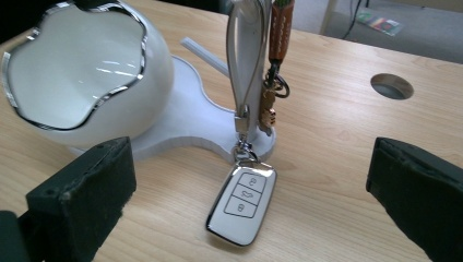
Give me a length estimate for the key fob. No need to be exact. Spell it out. Answer: six centimetres
How much jaw opening does the key fob require? No need to be exact. Spell it out. Answer: four centimetres
